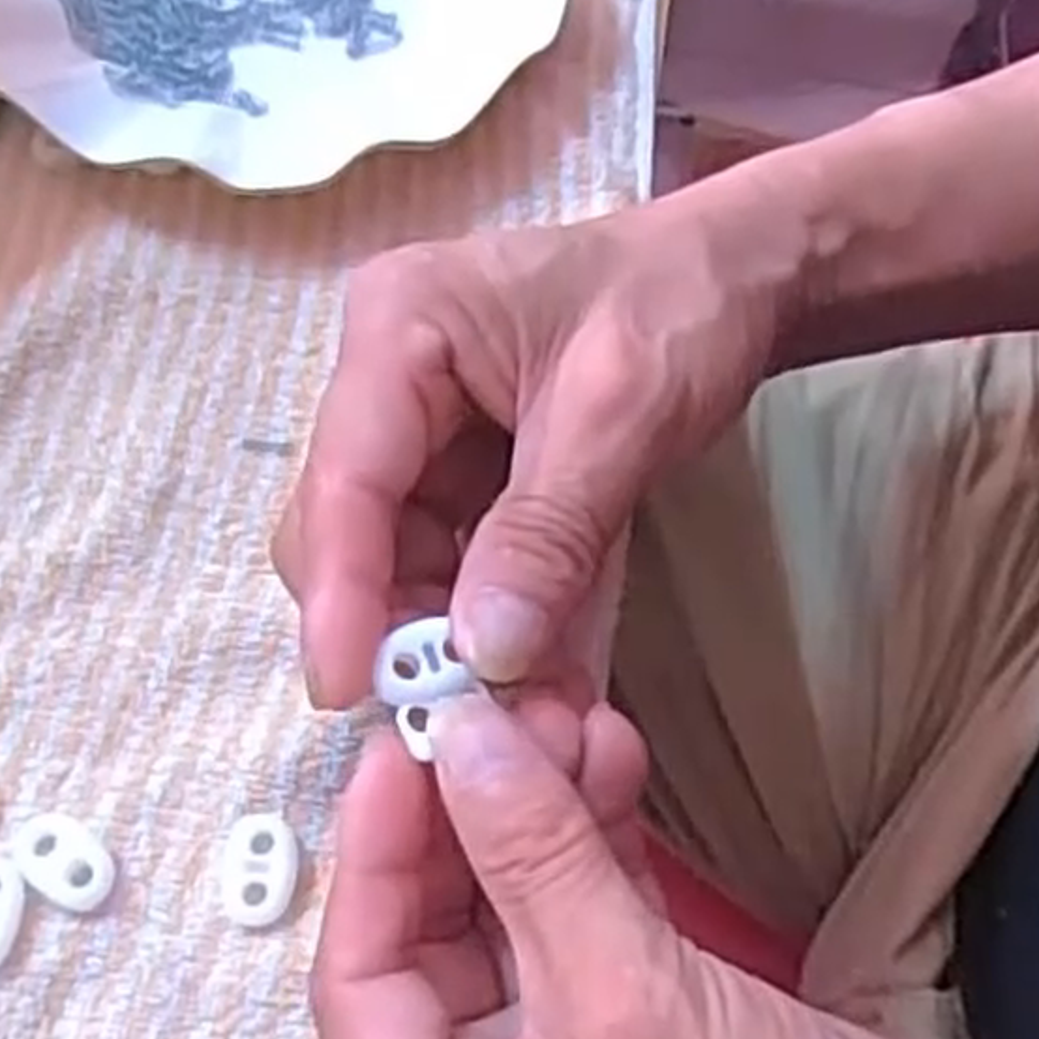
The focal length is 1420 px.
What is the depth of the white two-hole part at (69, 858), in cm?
29.6
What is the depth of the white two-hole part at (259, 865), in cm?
29.7
